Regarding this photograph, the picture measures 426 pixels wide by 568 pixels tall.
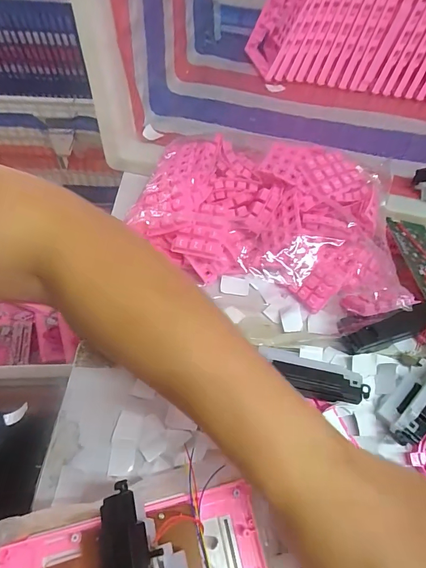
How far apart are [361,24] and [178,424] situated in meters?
0.623

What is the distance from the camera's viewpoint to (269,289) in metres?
0.385

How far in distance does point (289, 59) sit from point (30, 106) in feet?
2.669

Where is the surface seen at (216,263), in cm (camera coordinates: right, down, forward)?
(0.4, -2.0, 36.6)

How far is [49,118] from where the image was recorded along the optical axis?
42.82 inches

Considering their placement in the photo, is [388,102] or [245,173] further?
[388,102]

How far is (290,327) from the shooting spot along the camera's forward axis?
1.144ft

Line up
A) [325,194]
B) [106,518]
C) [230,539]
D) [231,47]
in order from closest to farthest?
[106,518] < [230,539] < [325,194] < [231,47]

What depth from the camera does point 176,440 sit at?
30.2cm

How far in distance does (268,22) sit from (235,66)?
90 millimetres

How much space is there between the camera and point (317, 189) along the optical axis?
0.374 meters

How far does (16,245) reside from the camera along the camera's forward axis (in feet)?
0.696

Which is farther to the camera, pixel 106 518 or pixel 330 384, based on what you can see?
pixel 330 384

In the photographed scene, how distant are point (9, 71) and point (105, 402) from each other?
1.913 meters

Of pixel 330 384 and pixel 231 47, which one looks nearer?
pixel 330 384

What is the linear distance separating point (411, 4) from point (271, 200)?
1.351 ft

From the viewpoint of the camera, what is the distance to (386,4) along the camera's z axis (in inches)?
20.85

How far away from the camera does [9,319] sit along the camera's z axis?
954mm

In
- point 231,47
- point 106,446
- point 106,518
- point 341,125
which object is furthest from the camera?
point 231,47

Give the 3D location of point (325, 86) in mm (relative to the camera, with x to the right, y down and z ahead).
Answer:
(194, -336, 621)

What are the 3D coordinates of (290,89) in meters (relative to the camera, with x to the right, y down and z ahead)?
(0.132, -0.327, 0.614)

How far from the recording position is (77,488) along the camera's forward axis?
0.281 meters

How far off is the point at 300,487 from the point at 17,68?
2.048 m
